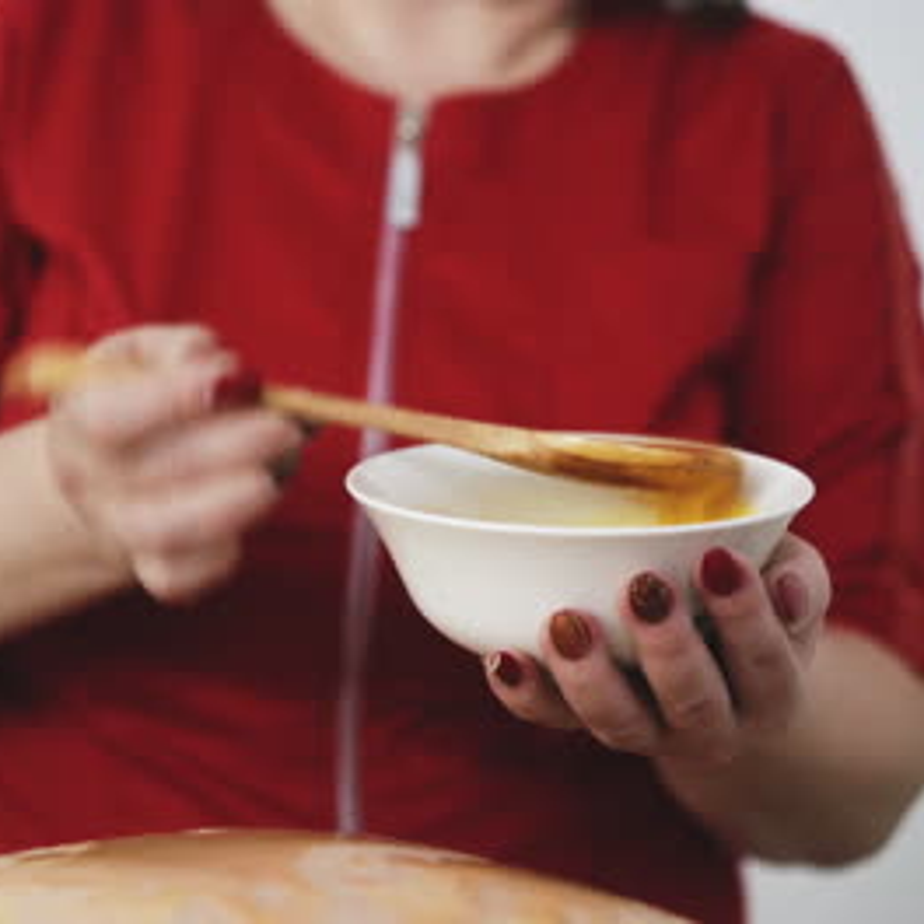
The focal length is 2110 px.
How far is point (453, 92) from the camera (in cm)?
94.0
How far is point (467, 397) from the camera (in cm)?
88.7
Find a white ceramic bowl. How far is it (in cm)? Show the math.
Pixel: (540, 540)
Edge pixels: (383, 540), (785, 530)
Size in pixels = sqrt((785 - 383)**2 + (540 - 530)**2) = 402 px
Real size ~ 11.4 cm
Distance = focal length * real size / size in pixels = 2110 * 11.4 / 402 = 59.8 cm
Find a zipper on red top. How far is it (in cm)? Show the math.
Pixel: (372, 439)
Edge pixels: (344, 831), (407, 103)
Size in pixels = sqrt((407 - 344)**2 + (831 - 103)**2) = 731 px
Real size ~ 31.7 cm
Distance = focal length * real size / size in pixels = 2110 * 31.7 / 731 = 91.5 cm
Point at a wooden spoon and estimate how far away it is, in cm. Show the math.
Pixel: (526, 449)
Edge pixels: (8, 365), (736, 484)
Size in pixels = sqrt((736 - 8)**2 + (484 - 365)**2) = 738 px
Real size ~ 22.3 cm
Distance = focal length * real size / size in pixels = 2110 * 22.3 / 738 = 63.8 cm
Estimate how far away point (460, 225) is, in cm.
91.5
